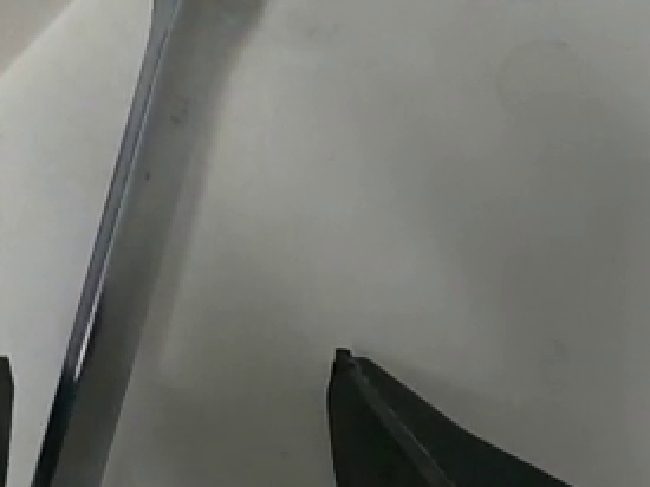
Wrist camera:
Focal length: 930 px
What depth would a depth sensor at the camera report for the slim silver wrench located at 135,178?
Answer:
About 160 millimetres.
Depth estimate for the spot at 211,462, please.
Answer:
About 162 millimetres.
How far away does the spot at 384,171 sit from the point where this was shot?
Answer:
About 163 millimetres.
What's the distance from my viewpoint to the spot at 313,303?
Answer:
About 162 millimetres.
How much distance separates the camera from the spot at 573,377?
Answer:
About 146 millimetres.
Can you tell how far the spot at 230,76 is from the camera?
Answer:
About 174 millimetres.
